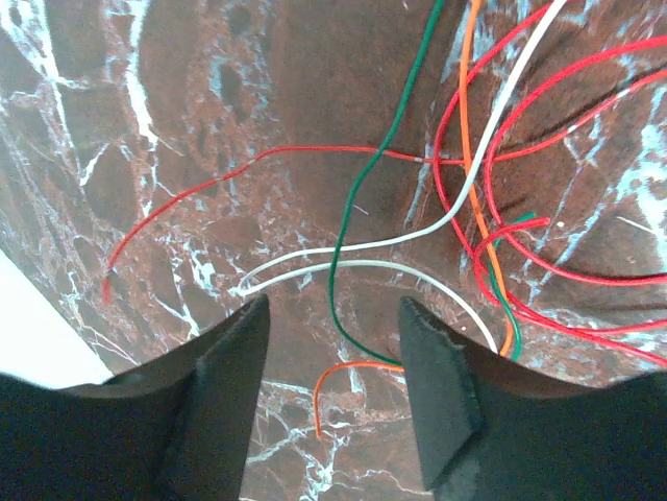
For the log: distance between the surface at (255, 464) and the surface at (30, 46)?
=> 32.6 cm
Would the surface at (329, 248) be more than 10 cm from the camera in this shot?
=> yes
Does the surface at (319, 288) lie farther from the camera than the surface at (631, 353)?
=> yes
